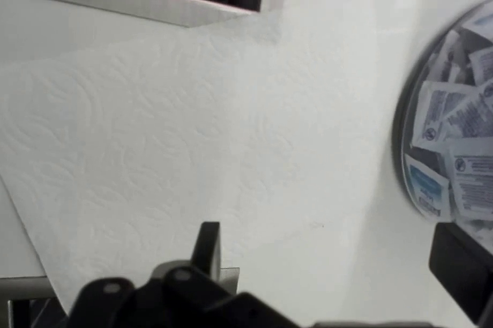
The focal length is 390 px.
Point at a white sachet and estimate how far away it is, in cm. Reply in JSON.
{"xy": [480, 155], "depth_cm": 27.2}
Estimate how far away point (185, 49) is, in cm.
26.3
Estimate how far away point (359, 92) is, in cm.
32.4
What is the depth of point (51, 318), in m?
0.295
